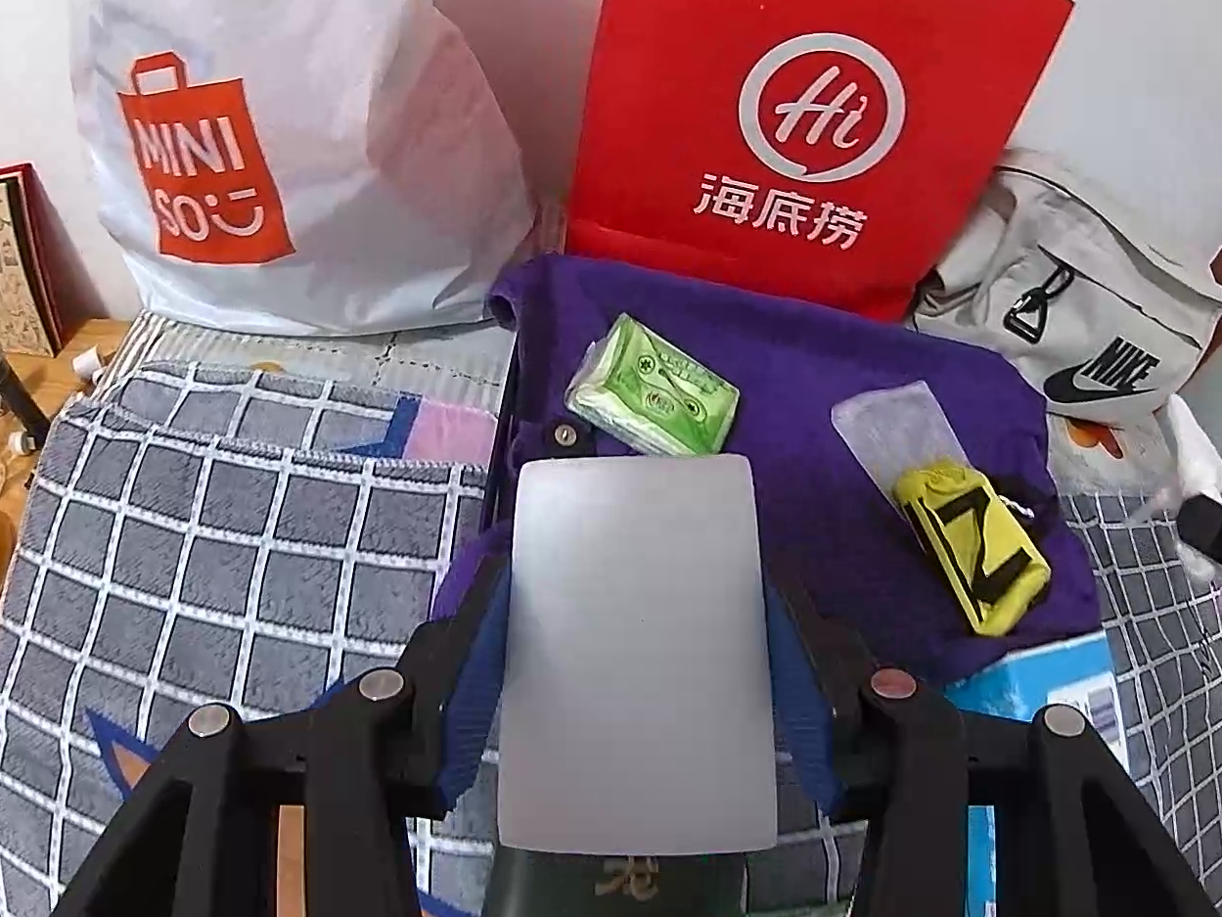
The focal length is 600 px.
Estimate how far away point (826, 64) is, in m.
0.238
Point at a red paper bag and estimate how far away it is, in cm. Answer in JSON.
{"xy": [816, 69], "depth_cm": 24.1}
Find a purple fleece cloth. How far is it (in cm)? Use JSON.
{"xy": [793, 357], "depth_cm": 35.8}
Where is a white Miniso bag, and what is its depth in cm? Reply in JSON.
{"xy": [304, 154], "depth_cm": 18.4}
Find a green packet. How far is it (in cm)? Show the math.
Position in the image: (647, 392)
Opposite edges: (585, 355), (726, 437)
Size in the image = √((726 − 585)² + (437 − 355)²) = 163 px
True size ≈ 8.1 cm
Depth = focal length × true size ÷ size in the image = 600 × 8.1 ÷ 163 = 29.8 cm
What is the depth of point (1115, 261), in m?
0.317
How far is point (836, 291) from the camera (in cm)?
35.3
